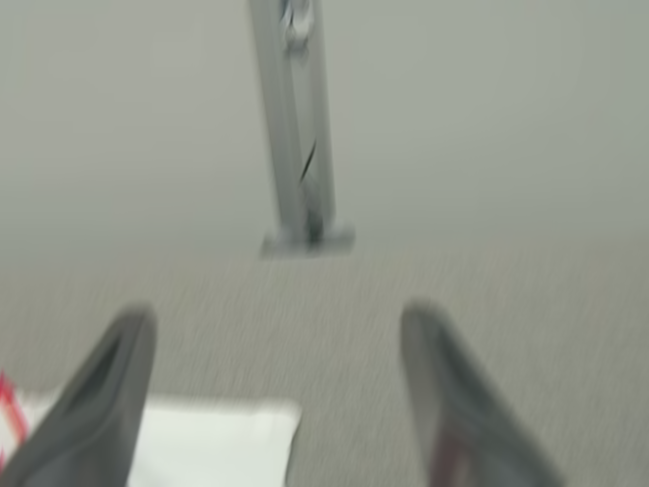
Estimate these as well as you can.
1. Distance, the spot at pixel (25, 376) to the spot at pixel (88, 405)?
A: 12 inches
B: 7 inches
A: 12 inches
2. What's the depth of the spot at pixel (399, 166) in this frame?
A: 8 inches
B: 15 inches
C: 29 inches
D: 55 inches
C: 29 inches
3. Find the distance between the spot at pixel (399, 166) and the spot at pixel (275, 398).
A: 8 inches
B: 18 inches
B: 18 inches
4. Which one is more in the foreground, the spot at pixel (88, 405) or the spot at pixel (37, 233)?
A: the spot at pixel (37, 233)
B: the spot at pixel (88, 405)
B: the spot at pixel (88, 405)
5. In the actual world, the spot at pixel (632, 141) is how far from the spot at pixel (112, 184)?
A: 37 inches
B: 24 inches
B: 24 inches
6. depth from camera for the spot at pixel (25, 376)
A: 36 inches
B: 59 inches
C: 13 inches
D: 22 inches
C: 13 inches
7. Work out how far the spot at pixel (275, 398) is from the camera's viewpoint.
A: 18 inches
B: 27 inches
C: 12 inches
C: 12 inches
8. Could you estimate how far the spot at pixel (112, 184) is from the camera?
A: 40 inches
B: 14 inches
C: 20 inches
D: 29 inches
D: 29 inches
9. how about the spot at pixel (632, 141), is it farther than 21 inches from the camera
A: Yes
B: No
A: Yes
